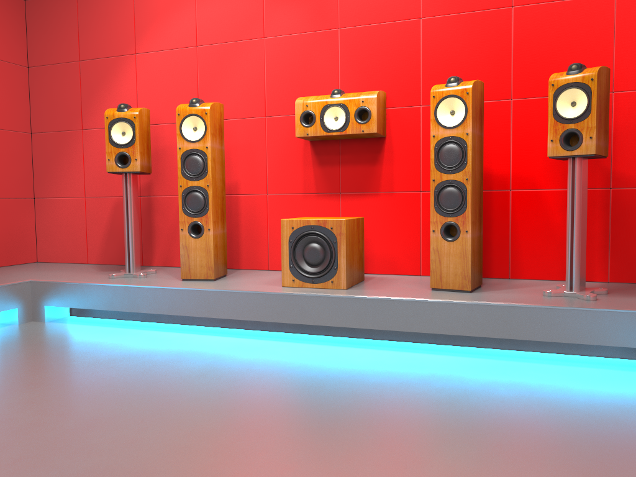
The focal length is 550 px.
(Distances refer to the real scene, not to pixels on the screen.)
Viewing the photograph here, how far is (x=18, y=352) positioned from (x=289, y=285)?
4.40 ft

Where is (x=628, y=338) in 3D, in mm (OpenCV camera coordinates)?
(1250, 402, 2219)

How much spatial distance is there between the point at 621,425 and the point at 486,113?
1.89 metres

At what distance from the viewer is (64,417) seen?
71.6 inches

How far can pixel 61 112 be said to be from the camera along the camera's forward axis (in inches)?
163

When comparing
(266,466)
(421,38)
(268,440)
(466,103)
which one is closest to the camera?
(266,466)

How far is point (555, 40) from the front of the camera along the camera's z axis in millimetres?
2947

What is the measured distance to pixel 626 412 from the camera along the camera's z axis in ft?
5.93

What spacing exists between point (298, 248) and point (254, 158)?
3.21 ft

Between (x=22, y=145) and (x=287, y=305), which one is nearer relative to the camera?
(x=287, y=305)

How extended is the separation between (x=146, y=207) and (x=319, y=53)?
162 centimetres

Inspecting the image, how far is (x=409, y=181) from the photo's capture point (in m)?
3.27

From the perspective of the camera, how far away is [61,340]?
2.85m

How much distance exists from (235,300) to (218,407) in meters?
0.97

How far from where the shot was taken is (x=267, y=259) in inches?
143

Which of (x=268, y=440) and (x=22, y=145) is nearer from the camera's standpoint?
(x=268, y=440)

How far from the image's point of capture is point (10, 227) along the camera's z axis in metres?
4.09

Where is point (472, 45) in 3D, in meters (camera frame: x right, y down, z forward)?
(0.87, -1.09, 3.09)

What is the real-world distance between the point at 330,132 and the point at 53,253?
2480 mm

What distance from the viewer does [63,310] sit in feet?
11.2

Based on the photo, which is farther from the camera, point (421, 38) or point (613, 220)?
point (421, 38)

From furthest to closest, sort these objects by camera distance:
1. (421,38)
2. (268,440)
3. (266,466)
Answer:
(421,38) → (268,440) → (266,466)

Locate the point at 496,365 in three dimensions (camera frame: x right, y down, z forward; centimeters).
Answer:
(76, 54, 233)
